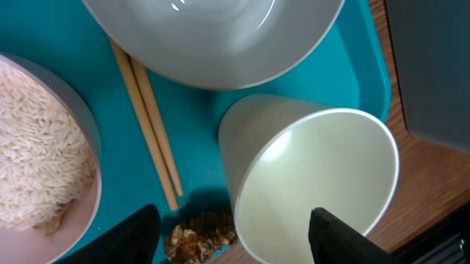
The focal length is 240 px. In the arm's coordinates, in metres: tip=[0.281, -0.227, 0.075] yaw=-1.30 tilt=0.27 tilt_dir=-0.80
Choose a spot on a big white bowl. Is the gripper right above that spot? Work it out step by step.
Big white bowl: at (219, 44)
Spot straight below the gripper: (233, 217)
Gap right in the picture ~ 0.007 m, after correcting for the viewing angle (in raw pixels, the point is left of the landing spot)
Gap up in the picture ~ 0.068 m
Picture right, in the arm's axes = (cos(yaw), sin(yaw)) = (cos(-1.30), sin(-1.30)) = (0.267, -0.964)
Picture up, in the arm's axes = (-sin(yaw), cos(yaw)) = (0.964, 0.267)
Move = gap right * picture right + gap up * picture up = 0.007 * (0.267, -0.964) + 0.068 * (0.964, 0.267) = (0.067, 0.011) m
Goal = tip + move = (0.281, -0.227) + (0.067, 0.011) = (0.348, -0.216) m
Distance to move = sqrt(0.067**2 + 0.011**2) = 0.068 m
Lined up (within 0.02 m)? 0.068 >= 0.02, so no
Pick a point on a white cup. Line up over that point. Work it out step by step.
White cup: at (309, 152)
Spot straight below the gripper: (233, 217)
Gap right in the picture ~ 0.063 m
Gap up in the picture ~ 0.000 m
Picture right, in the arm's axes = (cos(yaw), sin(yaw)) = (cos(-1.30), sin(-1.30)) = (0.267, -0.964)
Picture up, in the arm's axes = (-sin(yaw), cos(yaw)) = (0.964, 0.267)
Move = gap right * picture right + gap up * picture up = 0.063 * (0.267, -0.964) + 0.000 * (0.964, 0.267) = (0.017, -0.061) m
Goal = tip + move = (0.281, -0.227) + (0.017, -0.061) = (0.298, -0.288) m
Distance to move = sqrt(0.017**2 + (-0.061)**2) = 0.063 m
Already lined up (within 0.02 m)? 0.063 >= 0.02, so no
